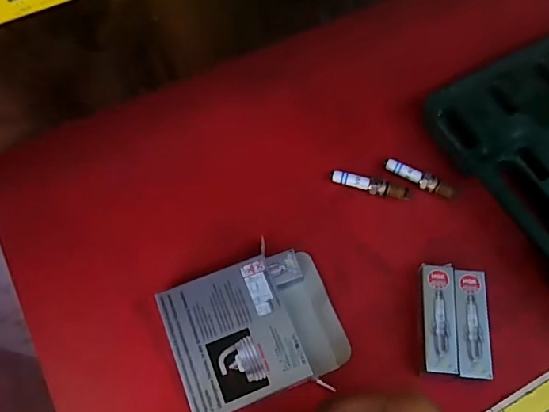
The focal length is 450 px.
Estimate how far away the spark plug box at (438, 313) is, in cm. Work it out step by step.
Endpoints: (436, 265), (442, 374)
Actual size ≈ 8.5 cm
Size in pixels = √((442 − 436)² + (374 − 265)²) = 109 px
Distance = focal length × actual size ÷ size in pixels = 450 × 8.5 ÷ 109 = 35.1 cm
